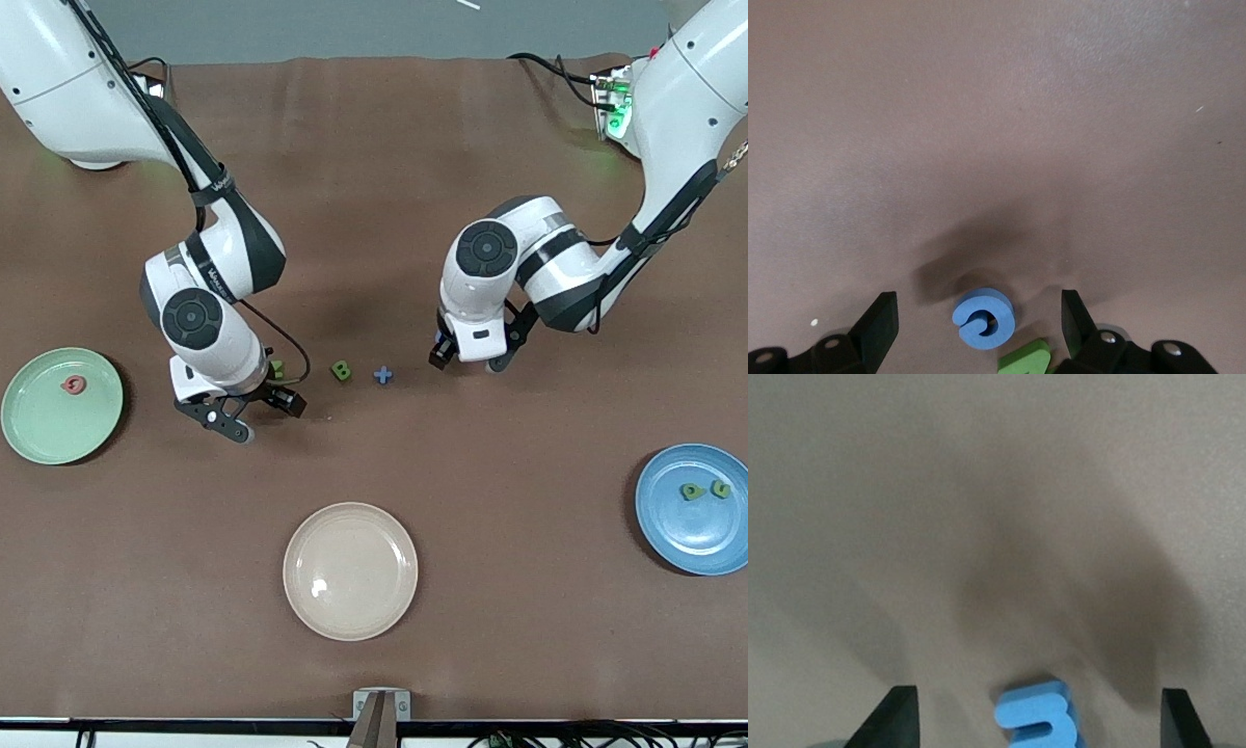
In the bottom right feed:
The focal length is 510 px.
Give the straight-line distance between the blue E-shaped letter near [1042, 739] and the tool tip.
6 millimeters.
